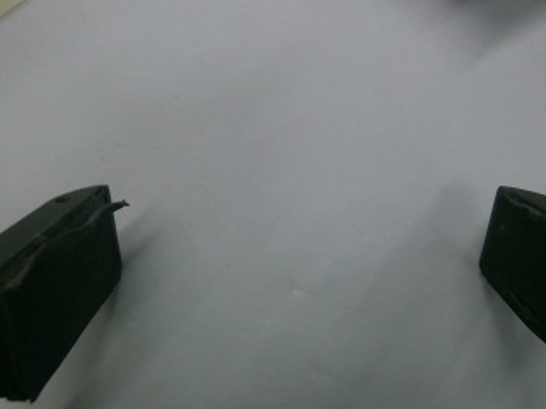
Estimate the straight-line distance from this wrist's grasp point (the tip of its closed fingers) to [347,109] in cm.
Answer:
3.9

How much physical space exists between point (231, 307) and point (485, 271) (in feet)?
0.217

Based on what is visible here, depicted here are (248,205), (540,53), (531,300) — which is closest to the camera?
(531,300)

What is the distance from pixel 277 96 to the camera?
0.117 meters

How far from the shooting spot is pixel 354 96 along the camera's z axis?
0.117 meters

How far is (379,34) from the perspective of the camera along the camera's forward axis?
12.7 centimetres

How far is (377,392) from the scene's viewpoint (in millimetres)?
86

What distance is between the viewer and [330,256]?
9.8 cm

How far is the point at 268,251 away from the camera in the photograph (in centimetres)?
9.8

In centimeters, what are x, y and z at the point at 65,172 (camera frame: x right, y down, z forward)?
(-5.9, -0.9, 10.6)

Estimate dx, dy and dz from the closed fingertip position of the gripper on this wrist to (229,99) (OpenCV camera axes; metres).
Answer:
(-0.024, -0.040, 0.003)

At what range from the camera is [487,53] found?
0.125 meters

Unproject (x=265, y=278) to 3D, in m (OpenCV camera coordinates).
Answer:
(-0.002, 0.019, 0.096)

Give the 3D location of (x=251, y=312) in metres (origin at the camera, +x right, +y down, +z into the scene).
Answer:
(-0.005, 0.027, 0.093)

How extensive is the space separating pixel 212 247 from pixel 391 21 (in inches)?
3.97

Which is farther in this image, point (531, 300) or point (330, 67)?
point (330, 67)

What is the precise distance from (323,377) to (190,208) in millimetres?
55

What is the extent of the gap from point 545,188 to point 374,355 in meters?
0.071

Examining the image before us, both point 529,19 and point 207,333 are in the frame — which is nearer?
point 207,333

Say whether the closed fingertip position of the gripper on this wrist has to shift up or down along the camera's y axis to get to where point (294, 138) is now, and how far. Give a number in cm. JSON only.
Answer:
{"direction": "up", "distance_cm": 2.7}

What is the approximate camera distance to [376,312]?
3.67 inches

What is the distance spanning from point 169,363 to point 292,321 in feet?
0.102

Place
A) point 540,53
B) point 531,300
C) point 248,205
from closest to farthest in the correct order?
1. point 531,300
2. point 248,205
3. point 540,53

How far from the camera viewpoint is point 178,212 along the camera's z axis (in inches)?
4.02

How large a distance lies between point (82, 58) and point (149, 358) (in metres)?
0.097

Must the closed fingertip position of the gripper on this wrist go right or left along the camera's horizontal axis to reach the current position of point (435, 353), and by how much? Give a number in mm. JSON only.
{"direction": "right", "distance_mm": 29}

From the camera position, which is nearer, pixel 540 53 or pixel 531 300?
pixel 531 300
